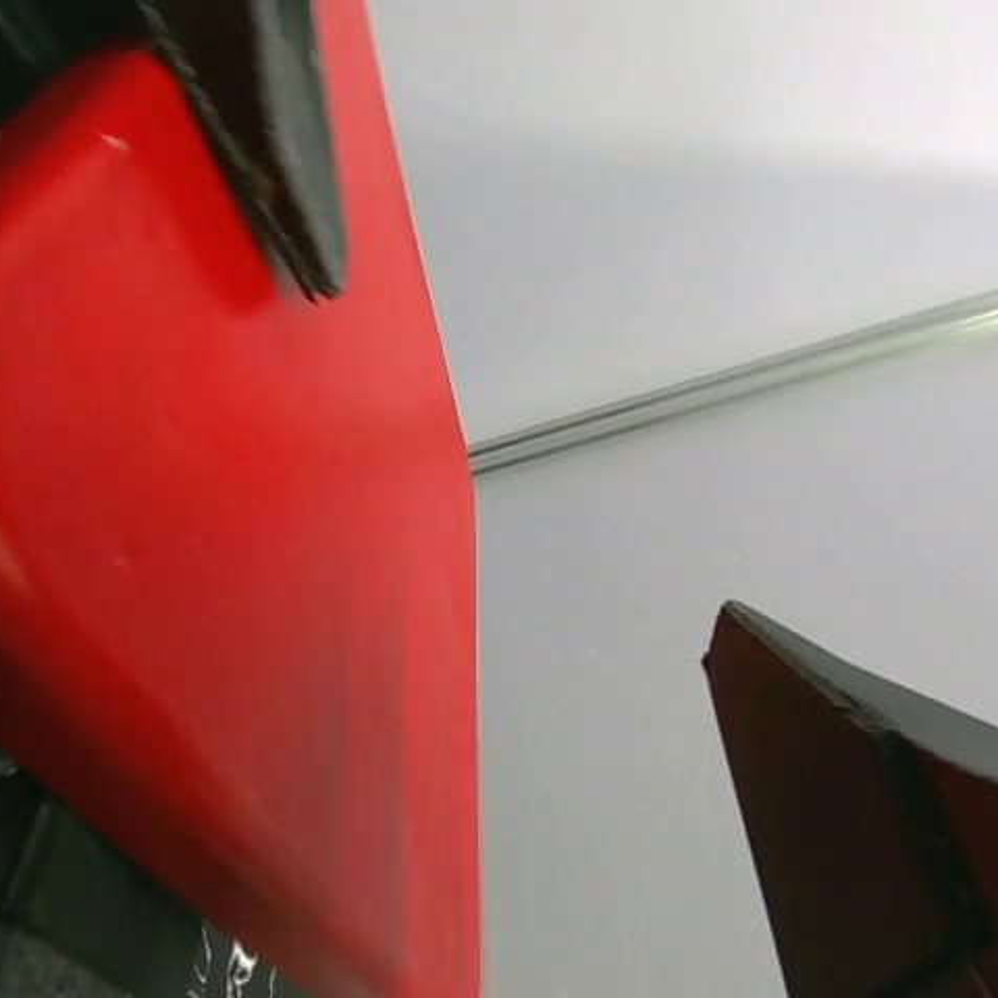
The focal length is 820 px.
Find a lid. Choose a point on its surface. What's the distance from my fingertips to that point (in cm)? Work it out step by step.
Where the fingertips would meet: pixel (483, 614), depth: about 14.9 cm
Lid: pixel (173, 562), depth: about 8.0 cm
Ahead = object depth - fingertip depth = 8.0 - 14.9 = -6.9 cm
Right of the fingertips: about -3.0 cm
Down from the fingertips: about -1.4 cm
Straight-line distance = sqrt(ahead^2 + right^2 + down^2) = sqrt((-6.9)^2 + (-3.0)^2 + (-1.4)^2) = 7.7 cm
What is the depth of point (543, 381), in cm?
81.2
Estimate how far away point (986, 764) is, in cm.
7.3
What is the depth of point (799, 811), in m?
0.10
